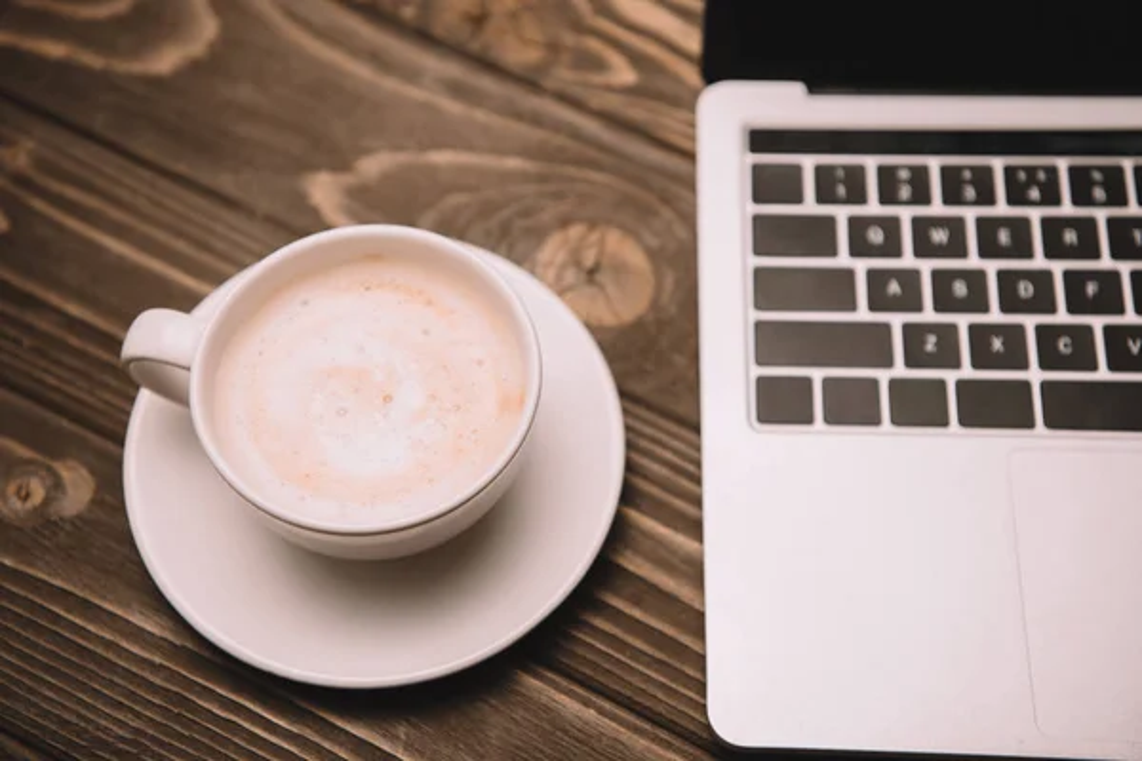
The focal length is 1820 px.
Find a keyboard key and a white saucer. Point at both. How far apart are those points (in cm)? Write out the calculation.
Keyboard key: at (823, 343), depth: about 54.4 cm
White saucer: at (387, 594), depth: about 52.7 cm
Difference in the image plane: about 14.8 cm
Depth difference = 54.4 - 52.7 = 1.7 cm
Distance = sqrt(difference in the image plane^2 + depth difference^2) = sqrt(14.8^2 + 1.7^2) = 14.9 cm
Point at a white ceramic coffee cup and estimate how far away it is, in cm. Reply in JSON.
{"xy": [200, 347], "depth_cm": 49.3}
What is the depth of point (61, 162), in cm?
59.6
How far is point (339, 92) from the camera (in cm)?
60.7
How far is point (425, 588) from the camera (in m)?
0.527
